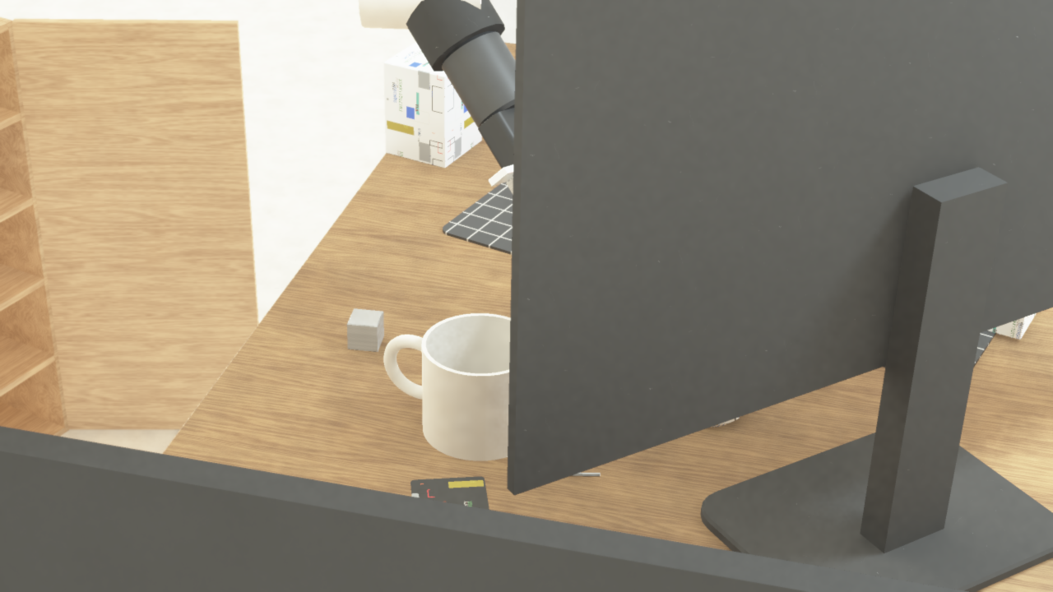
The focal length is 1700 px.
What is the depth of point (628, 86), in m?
0.892
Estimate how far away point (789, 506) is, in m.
1.207
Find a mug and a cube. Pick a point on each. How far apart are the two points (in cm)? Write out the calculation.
Mug: pixel (457, 397), depth ~ 123.8 cm
Cube: pixel (365, 330), depth ~ 138.0 cm
Difference across the image ~ 9.3 cm
Depth difference = 138.0 - 123.8 = 14.2 cm
Straight-line distance = sqrt(difference across the image**2 + depth difference**2) = sqrt(9.3**2 + 14.2**2) = 17.0 cm
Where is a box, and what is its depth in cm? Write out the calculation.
Pixel: (424, 112)
Edge pixels: (385, 62), (447, 165)
Size in the image = sqrt((447 - 385)**2 + (165 - 62)**2) = 120 px
Actual size ~ 11.8 cm
Depth = focal length * actual size / size in the image = 1700 * 11.8 / 120 = 167.2 cm
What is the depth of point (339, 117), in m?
3.732
